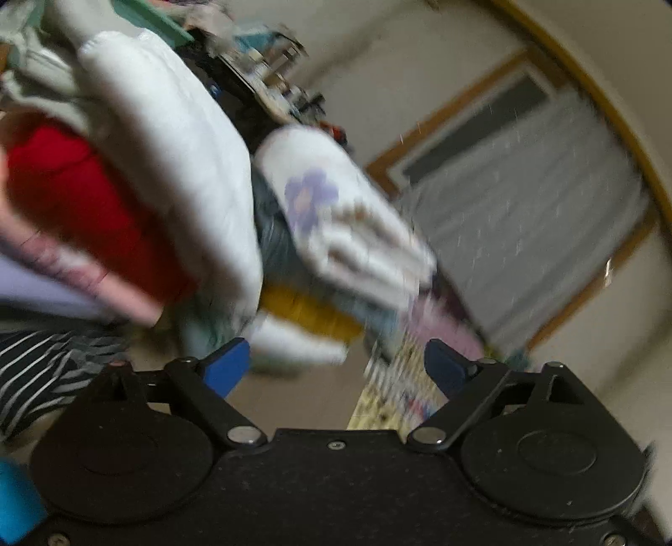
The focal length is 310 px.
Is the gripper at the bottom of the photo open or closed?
It is open

Quick check: how far is the purple flower located at (x=311, y=192) from the surface at (x=317, y=25)?
1766 millimetres

Work out how far the purple flower located at (x=311, y=192) is from the camera's viewpoint.
230 millimetres

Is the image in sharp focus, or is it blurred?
Noticeably blurred

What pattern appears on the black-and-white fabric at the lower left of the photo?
Stripes

